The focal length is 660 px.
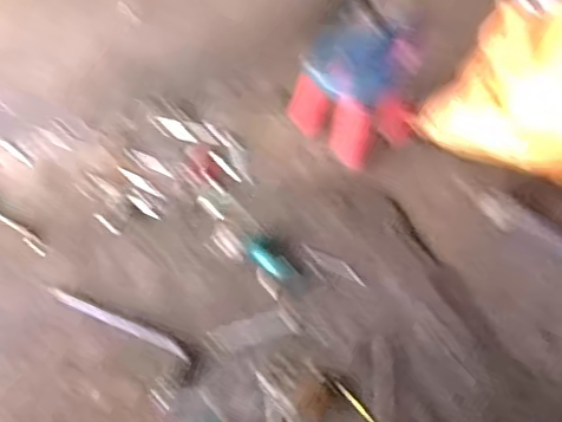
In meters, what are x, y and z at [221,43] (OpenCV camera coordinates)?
(-0.233, -0.615, 2.552)

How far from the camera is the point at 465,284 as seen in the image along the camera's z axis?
1.88m

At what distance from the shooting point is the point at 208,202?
213.1 cm

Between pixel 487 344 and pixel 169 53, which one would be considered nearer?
pixel 487 344

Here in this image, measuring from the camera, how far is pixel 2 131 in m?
2.28

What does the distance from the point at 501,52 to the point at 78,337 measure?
1491 mm

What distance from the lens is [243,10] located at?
2.63 m

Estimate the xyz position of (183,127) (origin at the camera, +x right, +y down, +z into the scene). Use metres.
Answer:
(-0.346, -0.293, 2.345)

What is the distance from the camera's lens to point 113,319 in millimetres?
1660

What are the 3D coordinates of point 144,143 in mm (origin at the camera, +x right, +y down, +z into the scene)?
(-470, -234, 2271)

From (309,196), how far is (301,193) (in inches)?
1.27

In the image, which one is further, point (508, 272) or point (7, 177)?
point (7, 177)

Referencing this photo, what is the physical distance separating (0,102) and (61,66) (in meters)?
0.27

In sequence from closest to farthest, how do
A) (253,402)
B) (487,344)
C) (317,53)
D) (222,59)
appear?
(253,402) → (487,344) → (317,53) → (222,59)

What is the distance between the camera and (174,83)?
2446 millimetres

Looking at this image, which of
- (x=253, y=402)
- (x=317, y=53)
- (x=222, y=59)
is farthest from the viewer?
(x=222, y=59)

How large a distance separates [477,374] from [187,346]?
2.304 ft

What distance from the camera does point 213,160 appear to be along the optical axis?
2213mm

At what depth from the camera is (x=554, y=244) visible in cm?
195.2

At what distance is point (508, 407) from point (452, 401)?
0.398 feet

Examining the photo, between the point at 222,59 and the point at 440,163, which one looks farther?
the point at 222,59

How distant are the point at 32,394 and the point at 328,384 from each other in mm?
722

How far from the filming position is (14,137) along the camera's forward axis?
2.27 meters
